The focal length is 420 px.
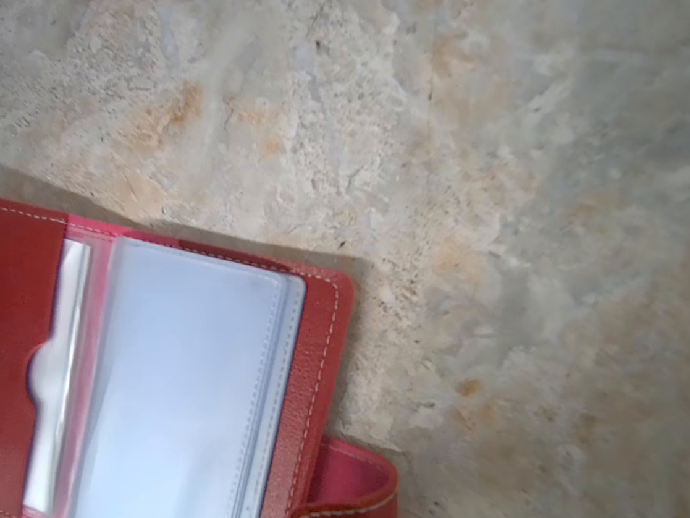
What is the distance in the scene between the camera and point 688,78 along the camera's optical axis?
0.107 m

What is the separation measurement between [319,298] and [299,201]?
3.0 centimetres

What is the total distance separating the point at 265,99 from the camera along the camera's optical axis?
133 mm

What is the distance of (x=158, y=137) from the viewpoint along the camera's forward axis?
0.461ft

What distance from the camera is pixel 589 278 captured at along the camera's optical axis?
0.105 metres

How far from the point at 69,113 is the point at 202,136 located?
0.194ft

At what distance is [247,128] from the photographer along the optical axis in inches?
5.22

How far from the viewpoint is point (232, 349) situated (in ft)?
0.364

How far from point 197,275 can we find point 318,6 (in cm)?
8.1

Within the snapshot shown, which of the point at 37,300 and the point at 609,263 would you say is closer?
the point at 609,263

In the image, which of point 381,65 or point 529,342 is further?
point 381,65

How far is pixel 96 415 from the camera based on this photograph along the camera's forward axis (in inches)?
4.74

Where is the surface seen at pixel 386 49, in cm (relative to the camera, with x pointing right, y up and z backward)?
(1.0, 5.2, -12.6)

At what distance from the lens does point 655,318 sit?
0.329ft

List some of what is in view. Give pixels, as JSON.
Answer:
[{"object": "clear sleeves", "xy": [175, 420]}]

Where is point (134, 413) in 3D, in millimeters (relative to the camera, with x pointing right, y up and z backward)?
(-65, -44, -116)

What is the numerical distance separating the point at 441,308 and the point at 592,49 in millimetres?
65

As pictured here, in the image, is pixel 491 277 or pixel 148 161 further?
pixel 148 161
